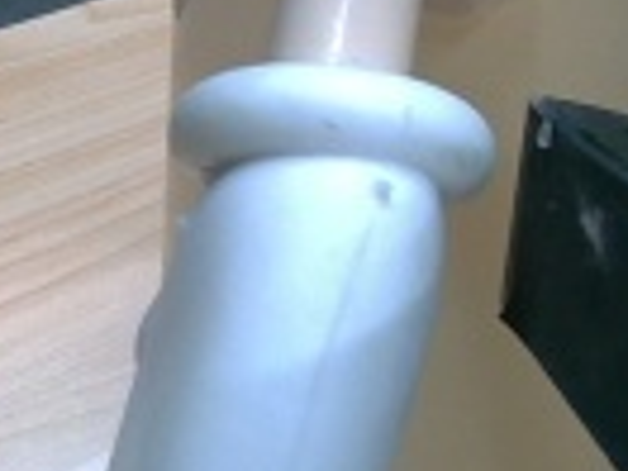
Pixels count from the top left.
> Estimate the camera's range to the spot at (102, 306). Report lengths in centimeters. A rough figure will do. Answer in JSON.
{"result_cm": 34}
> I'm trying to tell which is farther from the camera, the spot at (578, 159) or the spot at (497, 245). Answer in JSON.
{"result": "spot at (497, 245)"}
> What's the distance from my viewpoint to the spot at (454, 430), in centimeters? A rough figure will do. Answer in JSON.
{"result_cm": 17}
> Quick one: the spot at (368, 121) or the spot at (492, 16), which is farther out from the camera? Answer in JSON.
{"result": "spot at (492, 16)"}
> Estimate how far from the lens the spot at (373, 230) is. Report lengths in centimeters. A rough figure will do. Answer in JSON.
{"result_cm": 9}
